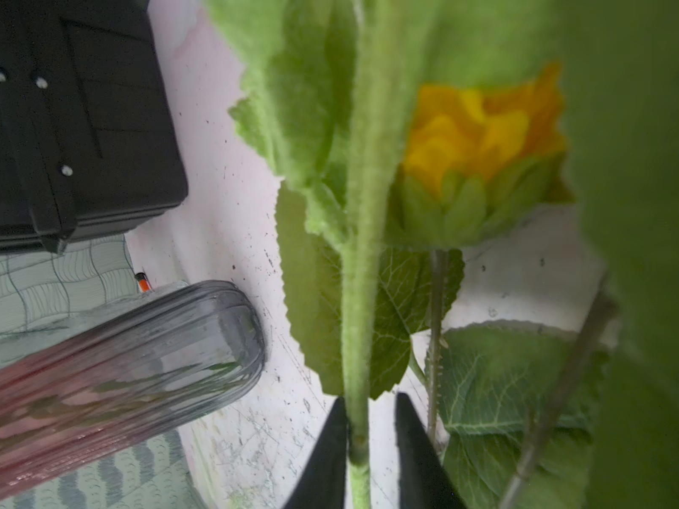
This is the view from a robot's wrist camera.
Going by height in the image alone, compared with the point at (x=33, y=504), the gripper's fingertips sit higher.
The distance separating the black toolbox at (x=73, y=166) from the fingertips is 0.298 m.
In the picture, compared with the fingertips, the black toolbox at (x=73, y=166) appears higher.
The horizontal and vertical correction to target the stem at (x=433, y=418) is 0.028 m right and 0.032 m down.
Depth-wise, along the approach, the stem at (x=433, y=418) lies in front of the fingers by 0.020 m.
